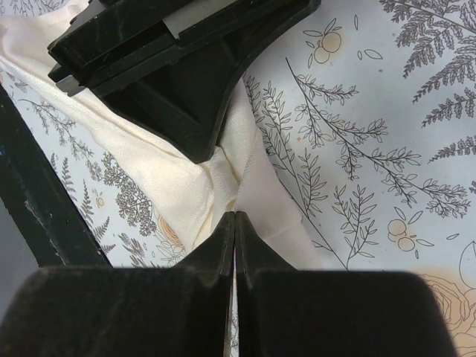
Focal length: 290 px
- How far do the fingertips need to slide left or right to match up with the cream-white soft cloth napkin located at <192, 195>? No need to be exact.
- Left: 3 cm.
- Still short of the cream-white soft cloth napkin located at <192, 195> after the jaws advance 8 cm straight ahead?
- Nope.
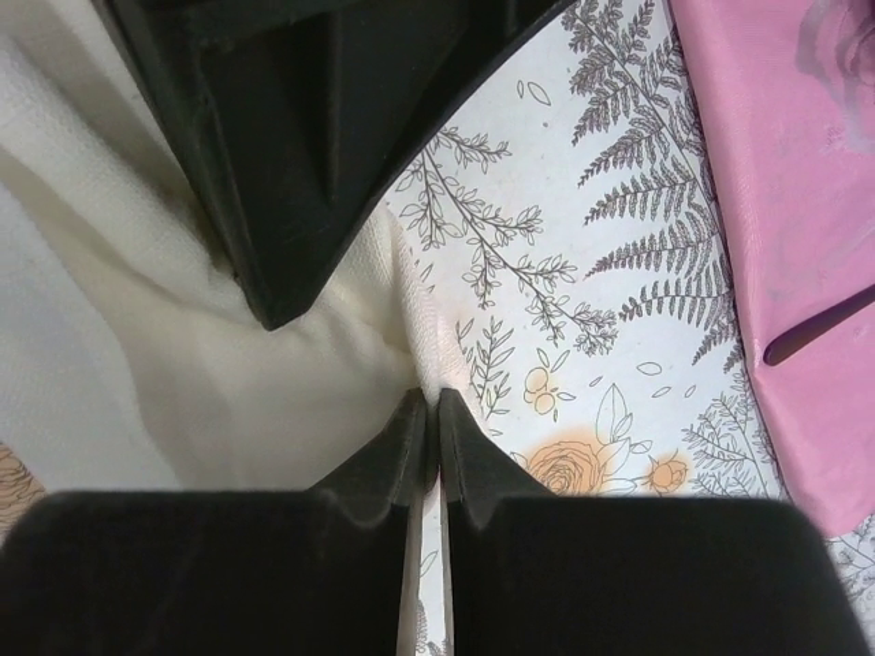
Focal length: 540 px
- How far do the fingertips need to slide left or right to match up with the cloth located at <782, 71>? No need to be exact.
- Right: 11 cm.
- Still short of the cloth located at <782, 71> after the jaws advance 4.2 cm straight ahead?
- Yep.
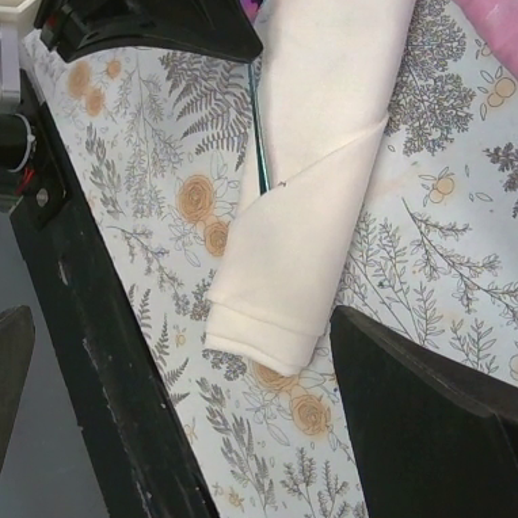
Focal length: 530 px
- How far do the fingertips need to slide left or right to match up with the napkin located at <336, 27>? No need to be exact.
- Right: 9 cm.
- Still short of the napkin located at <336, 27> after the jaws advance 40 cm straight ahead?
- Nope.
